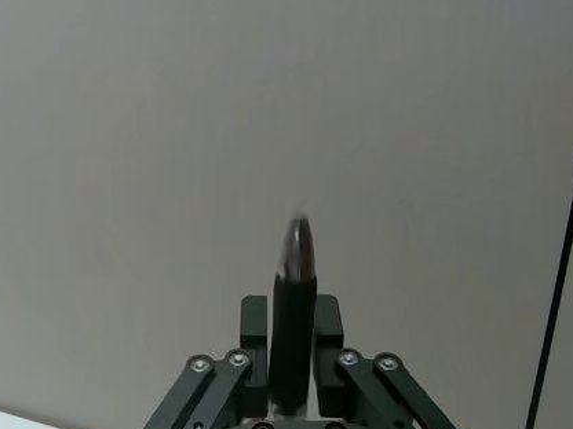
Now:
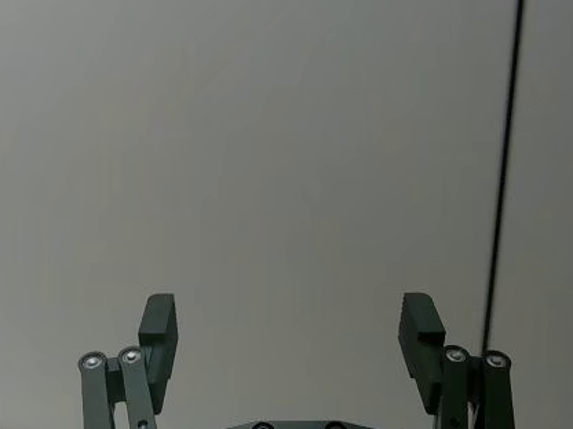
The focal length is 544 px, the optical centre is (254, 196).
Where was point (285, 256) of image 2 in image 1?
[325, 221]
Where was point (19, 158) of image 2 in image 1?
[20, 105]
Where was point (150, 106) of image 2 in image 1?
[176, 47]
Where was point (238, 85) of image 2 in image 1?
[281, 24]
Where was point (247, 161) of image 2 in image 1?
[286, 112]
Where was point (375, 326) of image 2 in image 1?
[422, 301]
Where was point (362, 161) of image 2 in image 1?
[422, 115]
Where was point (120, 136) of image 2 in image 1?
[139, 81]
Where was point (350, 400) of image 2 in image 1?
hidden
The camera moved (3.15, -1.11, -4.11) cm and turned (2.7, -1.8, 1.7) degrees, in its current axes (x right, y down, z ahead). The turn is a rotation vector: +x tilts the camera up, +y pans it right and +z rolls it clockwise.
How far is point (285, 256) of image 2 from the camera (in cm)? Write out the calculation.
Match in image 1: (325, 221)
Lens distortion: small
Without the rotation = (325, 221) rotated by (-2.7, 1.8, -1.7) degrees = (344, 245)
Shift in x = 344 - 285 = 59 px
Pixels from centre = 344 - 254 = 90 px
Depth = (focal length * move right - pixels from centre * move ahead) / shift = (544 * 3.15 - 90 * (-4.11)) / 59 = (1713.6 - (-369.9)) / 59 = 2083.5 / 59 = 35.3 cm
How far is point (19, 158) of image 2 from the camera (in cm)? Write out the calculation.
Match in image 1: (20, 105)
Lens distortion: small
Without the rotation = (20, 105) rotated by (-2.7, 1.8, -1.7) degrees = (39, 139)
Shift in x = 39 - 19 = 20 px
Pixels from centre = 39 - 254 = -215 px
Depth = (focal length * move right - pixels from centre * move ahead) / shift = (544 * 3.15 - (-215) * (-4.11)) / 20 = (1713.6 - 883.65) / 20 = 829.95 / 20 = 41.5 cm
